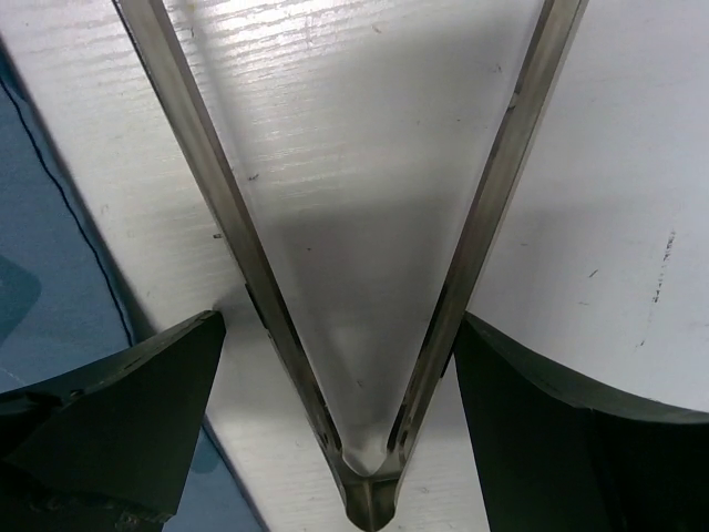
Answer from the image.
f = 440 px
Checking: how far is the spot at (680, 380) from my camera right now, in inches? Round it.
Approximately 6 inches
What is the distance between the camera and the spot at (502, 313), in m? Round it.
Approximately 0.15 meters
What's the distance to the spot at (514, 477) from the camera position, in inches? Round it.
Approximately 4 inches
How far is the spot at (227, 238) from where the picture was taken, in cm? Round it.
Approximately 14 centimeters
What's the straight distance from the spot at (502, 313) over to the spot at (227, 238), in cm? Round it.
Approximately 9 centimeters
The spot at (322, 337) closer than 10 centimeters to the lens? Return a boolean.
False
